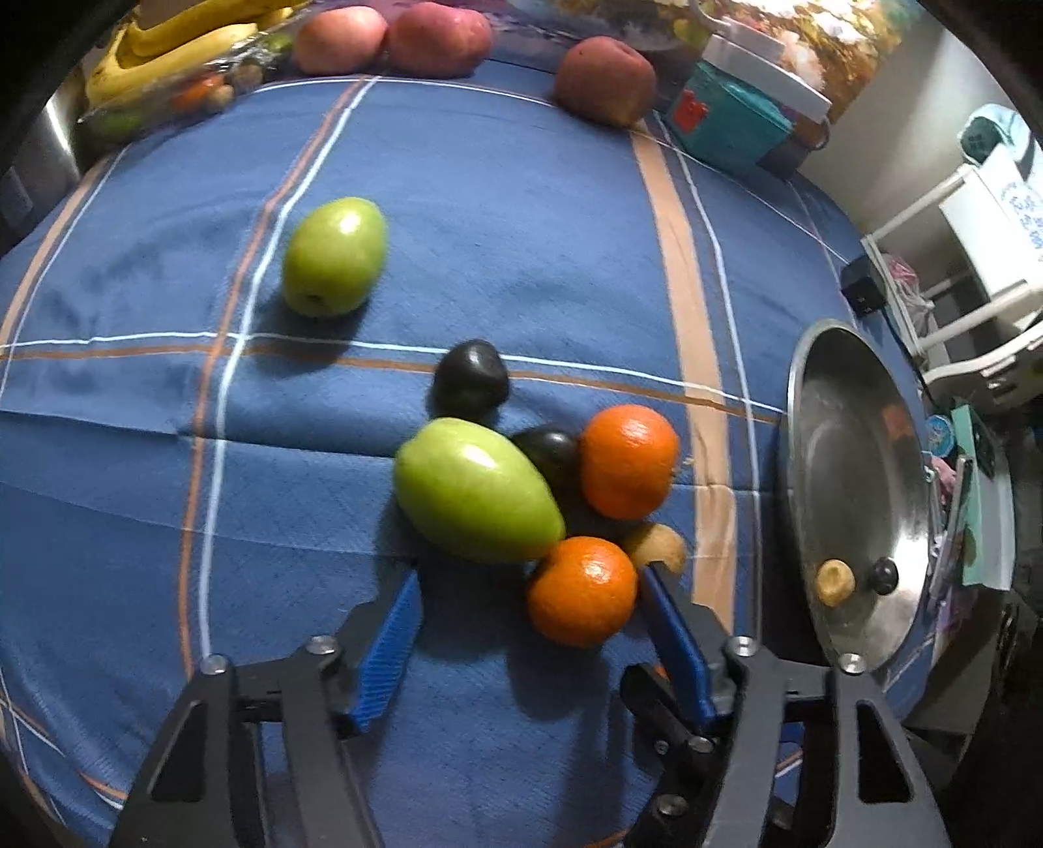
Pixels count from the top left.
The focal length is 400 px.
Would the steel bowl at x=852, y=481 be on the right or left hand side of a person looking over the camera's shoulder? right
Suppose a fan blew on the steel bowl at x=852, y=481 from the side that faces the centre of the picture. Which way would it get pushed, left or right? right
